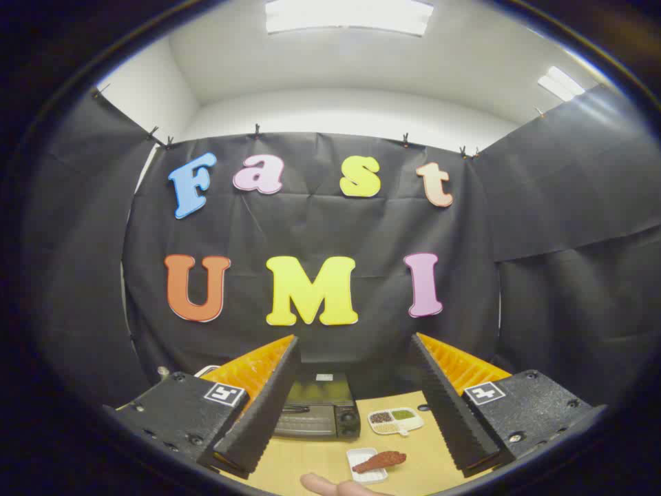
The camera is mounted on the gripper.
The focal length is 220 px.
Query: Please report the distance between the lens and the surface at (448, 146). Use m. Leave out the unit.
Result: 1.040
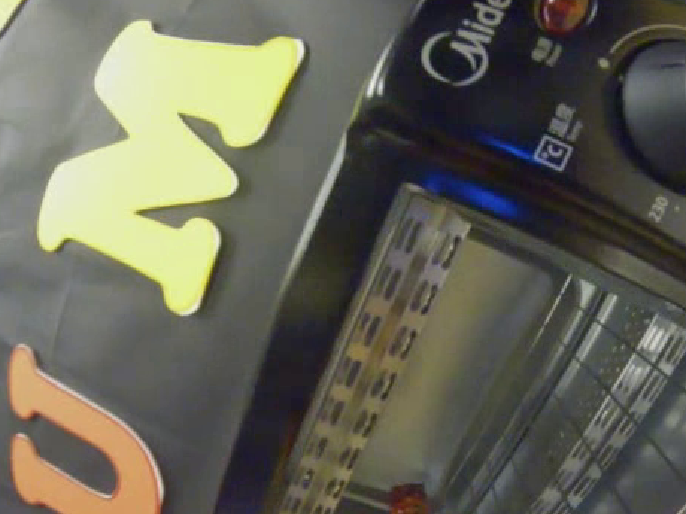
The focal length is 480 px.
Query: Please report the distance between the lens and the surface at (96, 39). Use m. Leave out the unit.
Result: 0.524
